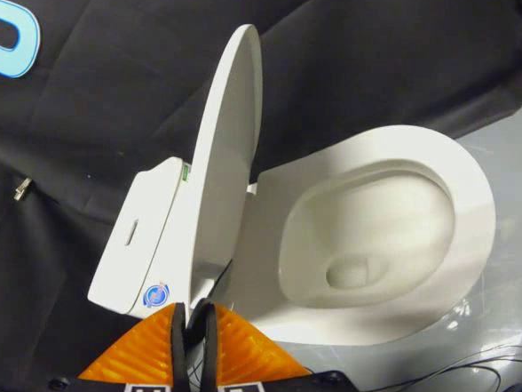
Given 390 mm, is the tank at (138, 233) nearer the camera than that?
no
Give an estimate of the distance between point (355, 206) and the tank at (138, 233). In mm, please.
427
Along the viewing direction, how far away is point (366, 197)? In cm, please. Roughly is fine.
51
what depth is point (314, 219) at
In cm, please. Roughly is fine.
56
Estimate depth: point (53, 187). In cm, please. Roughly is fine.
105
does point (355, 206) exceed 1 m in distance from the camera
no
